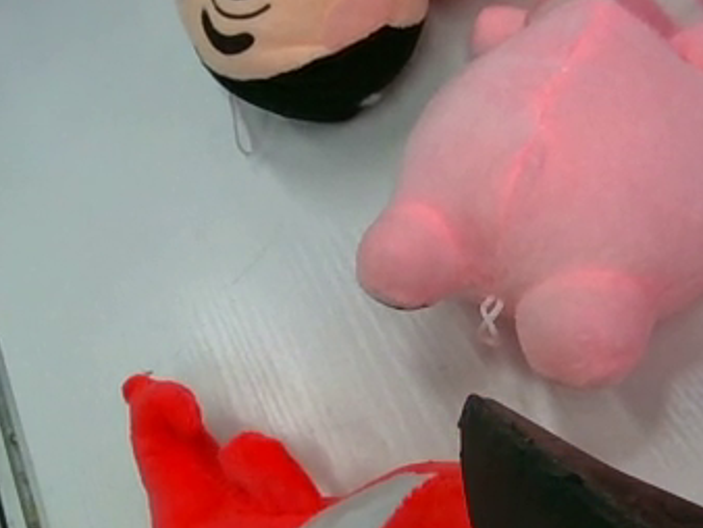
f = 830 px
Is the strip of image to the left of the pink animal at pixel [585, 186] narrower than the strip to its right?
No.
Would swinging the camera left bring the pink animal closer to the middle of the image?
No.
